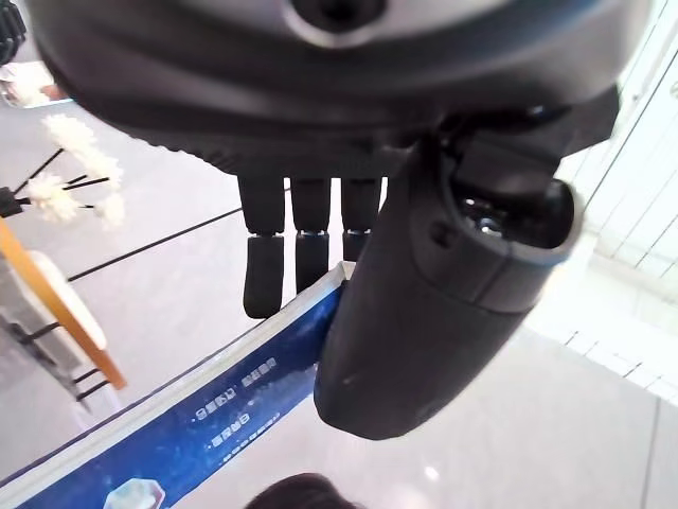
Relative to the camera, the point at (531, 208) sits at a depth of 2 in.
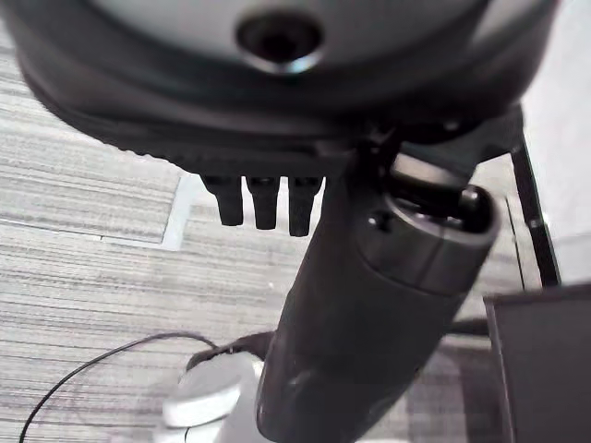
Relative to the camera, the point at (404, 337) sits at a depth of 3 in.
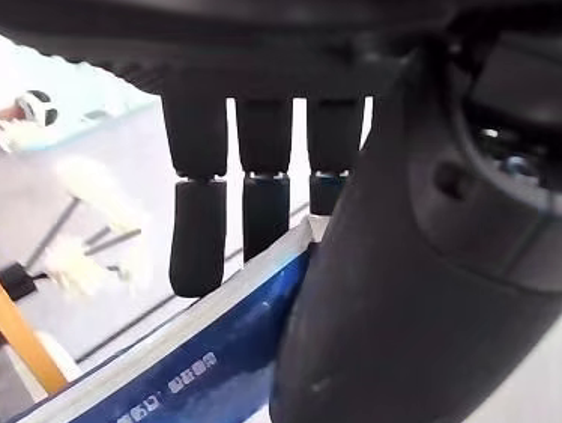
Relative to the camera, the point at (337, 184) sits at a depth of 5 in.
